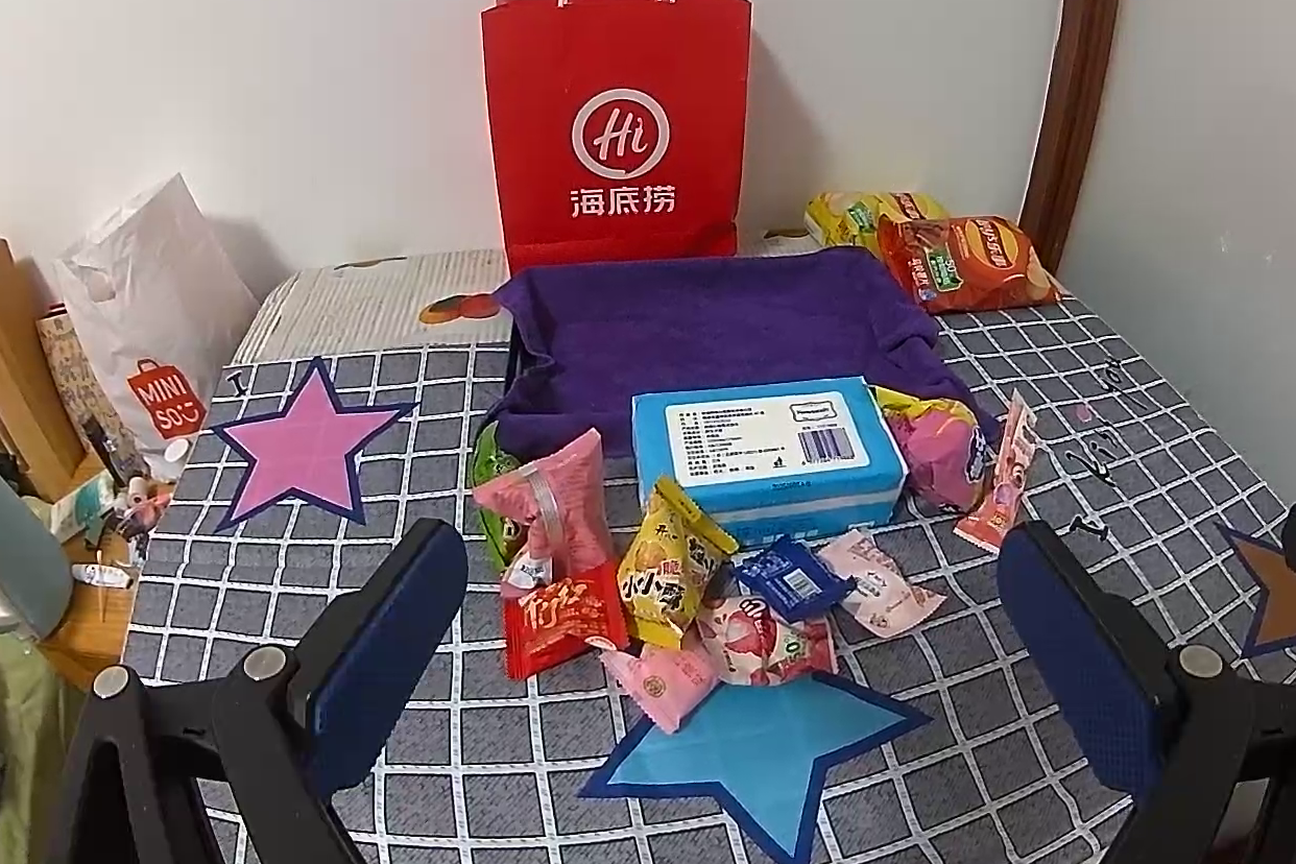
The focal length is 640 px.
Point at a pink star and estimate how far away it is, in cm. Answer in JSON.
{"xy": [302, 453], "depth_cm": 40.5}
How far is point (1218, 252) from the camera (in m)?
0.570
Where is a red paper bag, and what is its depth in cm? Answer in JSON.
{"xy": [615, 99], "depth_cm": 51.2}
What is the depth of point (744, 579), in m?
0.343
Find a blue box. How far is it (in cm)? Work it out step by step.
Pixel: (799, 457)
Endpoints: (638, 475), (900, 453)
Size in the image = √((900 - 638)² + (475 - 453)²) = 263 px
Physical size ≈ 15.7 cm
Distance = focal length · physical size / size in the image = 640 · 15.7 / 263 = 38.2 cm
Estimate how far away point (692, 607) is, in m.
0.316
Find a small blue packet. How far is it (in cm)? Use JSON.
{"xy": [799, 590], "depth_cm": 32.9}
